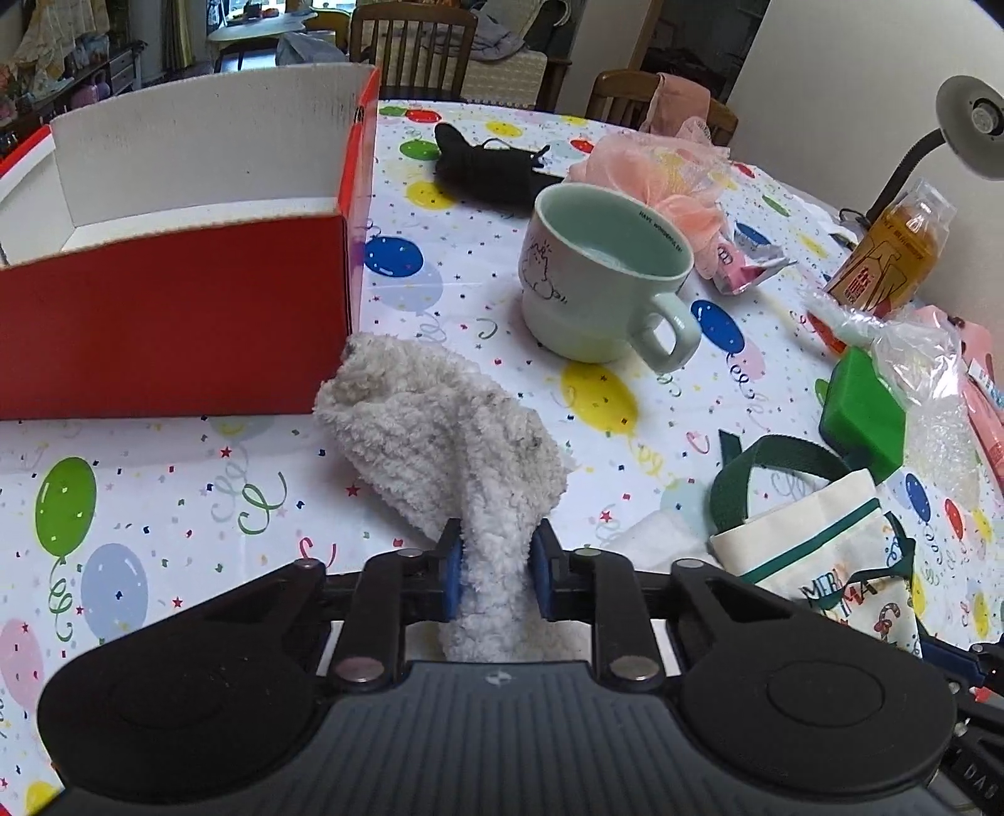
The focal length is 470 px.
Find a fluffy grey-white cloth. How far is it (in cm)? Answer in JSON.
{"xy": [432, 433], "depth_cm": 15.5}
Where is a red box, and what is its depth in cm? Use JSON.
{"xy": [181, 314], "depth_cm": 13.8}
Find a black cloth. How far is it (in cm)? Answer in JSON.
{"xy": [486, 167], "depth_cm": 31.4}
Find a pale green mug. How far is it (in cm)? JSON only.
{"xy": [599, 275], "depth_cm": 20.1}
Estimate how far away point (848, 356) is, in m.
0.289
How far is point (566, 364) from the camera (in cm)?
25.7
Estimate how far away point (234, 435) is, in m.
0.192
